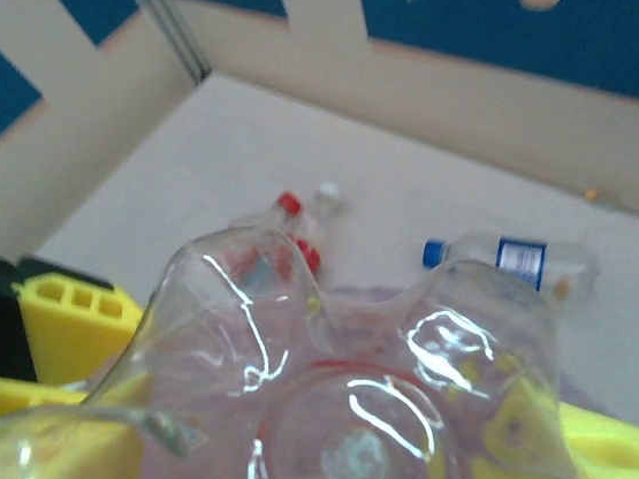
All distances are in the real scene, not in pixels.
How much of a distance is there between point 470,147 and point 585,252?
0.696 feet

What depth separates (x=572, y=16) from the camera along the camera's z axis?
0.371 metres

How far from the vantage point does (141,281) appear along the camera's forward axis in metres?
0.601

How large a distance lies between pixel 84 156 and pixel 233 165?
277mm

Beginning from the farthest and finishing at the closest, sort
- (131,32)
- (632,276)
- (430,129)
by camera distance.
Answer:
(131,32), (430,129), (632,276)

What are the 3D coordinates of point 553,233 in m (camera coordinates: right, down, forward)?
(0.252, -0.007, 0.487)

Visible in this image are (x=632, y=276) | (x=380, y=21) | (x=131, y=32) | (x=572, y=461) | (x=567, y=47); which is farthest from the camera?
(x=131, y=32)

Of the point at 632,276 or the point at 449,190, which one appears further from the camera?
the point at 449,190

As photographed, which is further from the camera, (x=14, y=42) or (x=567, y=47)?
(x=14, y=42)

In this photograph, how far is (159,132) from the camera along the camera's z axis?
0.755 m

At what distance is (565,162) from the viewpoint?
0.496 metres

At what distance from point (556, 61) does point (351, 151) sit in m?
0.277

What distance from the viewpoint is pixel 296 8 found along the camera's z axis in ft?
1.856

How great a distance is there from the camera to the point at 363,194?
0.581 meters

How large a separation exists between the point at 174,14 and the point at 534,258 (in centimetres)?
66.7

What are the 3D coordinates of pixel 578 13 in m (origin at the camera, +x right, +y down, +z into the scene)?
(0.209, -0.183, 0.365)

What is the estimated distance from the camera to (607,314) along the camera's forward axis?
16.94 inches

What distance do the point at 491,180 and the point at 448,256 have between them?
0.457 ft

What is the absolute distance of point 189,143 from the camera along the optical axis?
72.2cm

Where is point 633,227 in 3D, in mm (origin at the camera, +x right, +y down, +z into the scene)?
(327, -13, 468)

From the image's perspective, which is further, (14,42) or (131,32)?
(131,32)

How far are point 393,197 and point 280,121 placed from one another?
0.236m

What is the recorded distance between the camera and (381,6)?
0.481 m
